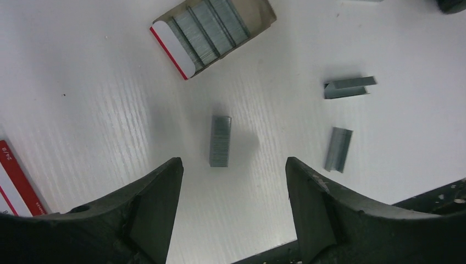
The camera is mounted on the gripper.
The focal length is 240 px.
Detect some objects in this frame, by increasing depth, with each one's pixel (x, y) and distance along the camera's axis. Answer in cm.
- red and white box: [17, 197], 14.3 cm
- metal staple strip: [216, 16], 15.6 cm
- black object: [446, 199], 24.9 cm

